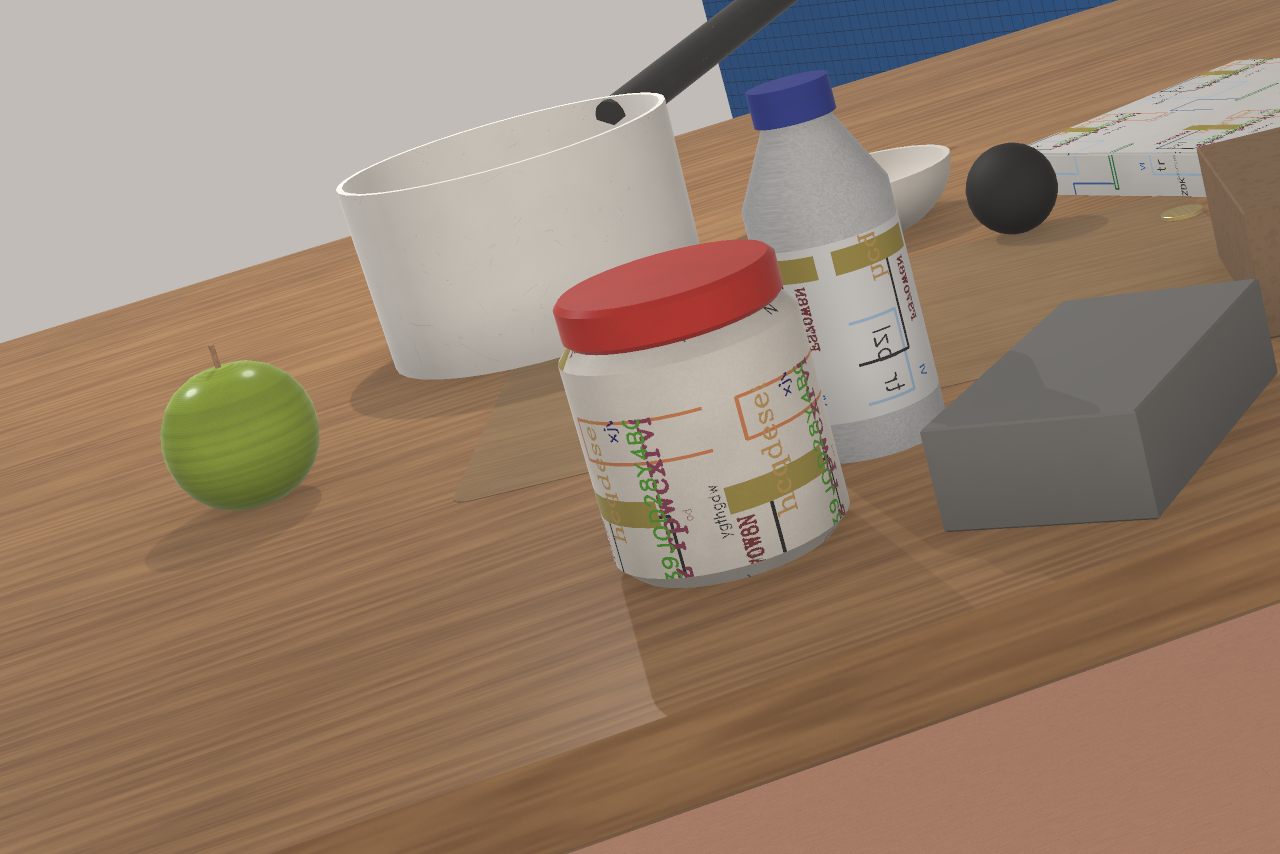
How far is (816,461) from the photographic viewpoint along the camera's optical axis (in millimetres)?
769

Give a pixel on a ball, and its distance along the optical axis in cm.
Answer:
(1011, 188), 109.7 cm

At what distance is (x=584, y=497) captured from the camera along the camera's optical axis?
90.2 cm

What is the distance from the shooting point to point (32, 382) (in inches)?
56.87

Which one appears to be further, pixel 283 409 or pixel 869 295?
pixel 283 409

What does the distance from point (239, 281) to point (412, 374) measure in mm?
457

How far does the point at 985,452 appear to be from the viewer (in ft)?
2.427

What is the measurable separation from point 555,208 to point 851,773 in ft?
4.411

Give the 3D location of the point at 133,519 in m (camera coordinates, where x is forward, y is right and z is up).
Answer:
(1.056, -0.225, -0.041)

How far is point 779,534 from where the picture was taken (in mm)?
761

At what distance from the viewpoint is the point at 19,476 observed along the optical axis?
120.3 centimetres

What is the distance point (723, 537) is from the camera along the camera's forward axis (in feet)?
2.487

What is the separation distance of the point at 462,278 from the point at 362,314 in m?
0.256

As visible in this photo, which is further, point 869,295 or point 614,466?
point 869,295

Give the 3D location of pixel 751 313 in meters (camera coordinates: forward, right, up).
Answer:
(0.753, 0.035, 0.036)

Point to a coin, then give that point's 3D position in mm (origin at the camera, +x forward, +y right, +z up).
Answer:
(1182, 212), at (1067, 243, 96)

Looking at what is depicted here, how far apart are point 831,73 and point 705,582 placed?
5355 mm

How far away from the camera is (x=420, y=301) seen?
1.142m

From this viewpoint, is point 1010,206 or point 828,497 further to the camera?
point 1010,206
